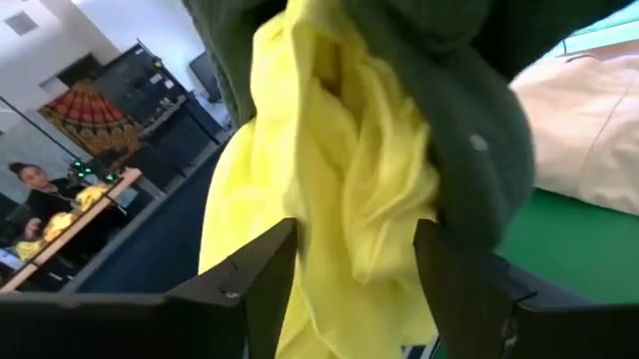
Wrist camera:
how far away is the spot at x=26, y=176 from the camera in this shot
Use a full sentence. Along the camera's viewing axis, the spot at x=26, y=176 is 115.2in out.
How far off is the spot at x=160, y=228 from whoever took this picture? Use a full sentence. The spot at x=160, y=228 appears at a camera distance of 14.2in.
What's the range from the camera to the spot at x=566, y=207? Use a full sentence. The spot at x=566, y=207 has a depth from the camera of 15.8in.
What depth does the camera see the spot at x=611, y=260 at? Use a full sentence. Along the camera's viewing axis, the spot at x=611, y=260 is 13.3in out.
Depth of the spot at x=444, y=332 from the viewer? Use a full sentence. The distance from the camera to the spot at x=444, y=332 comes out to 3.3in.
Looking at this photo, what's the depth of the spot at x=40, y=209? Use a full sentence. Along the camera's viewing axis, the spot at x=40, y=209 is 109.0in out.
Let me know the depth of the spot at x=312, y=184. Use a full sentence. Seen from the camera, the spot at x=312, y=184 lies at a depth of 4.1in.
